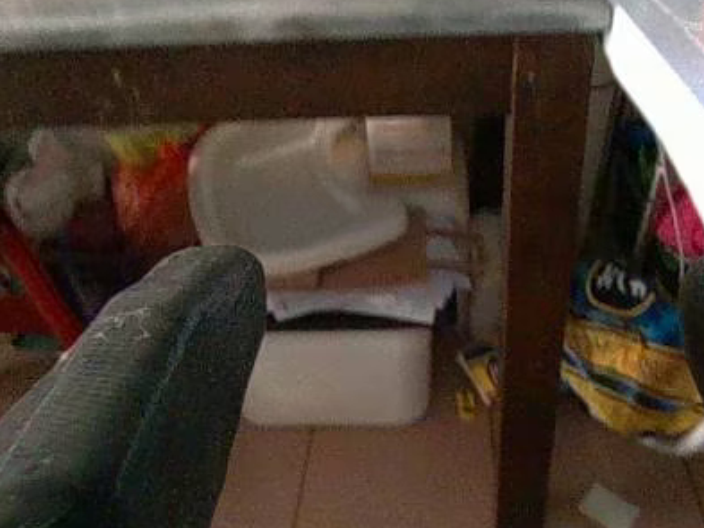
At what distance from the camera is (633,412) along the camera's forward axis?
2.895 feet

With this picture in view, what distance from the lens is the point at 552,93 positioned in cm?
54.2

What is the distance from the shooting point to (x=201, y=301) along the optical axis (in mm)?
81

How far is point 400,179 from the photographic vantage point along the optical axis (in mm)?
1121

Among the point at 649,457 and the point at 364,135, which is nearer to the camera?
the point at 649,457

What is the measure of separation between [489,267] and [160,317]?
97.2 centimetres

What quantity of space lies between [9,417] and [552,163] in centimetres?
55.7

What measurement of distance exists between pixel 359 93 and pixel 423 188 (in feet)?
1.791

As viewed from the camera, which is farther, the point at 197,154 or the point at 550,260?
the point at 197,154

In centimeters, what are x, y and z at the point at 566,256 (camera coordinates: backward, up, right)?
(-63.9, 0.7, 19.4)

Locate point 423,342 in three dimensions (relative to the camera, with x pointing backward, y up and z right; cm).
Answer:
(-100.0, -10.8, 10.0)

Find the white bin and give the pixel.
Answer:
(341, 378)

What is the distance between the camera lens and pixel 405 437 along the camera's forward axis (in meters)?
1.089

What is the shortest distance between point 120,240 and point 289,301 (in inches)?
15.69

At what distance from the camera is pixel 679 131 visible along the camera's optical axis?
355mm

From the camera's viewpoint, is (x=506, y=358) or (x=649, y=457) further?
(x=649, y=457)

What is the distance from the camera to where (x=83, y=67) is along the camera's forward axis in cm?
56.9

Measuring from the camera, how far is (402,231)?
1055mm
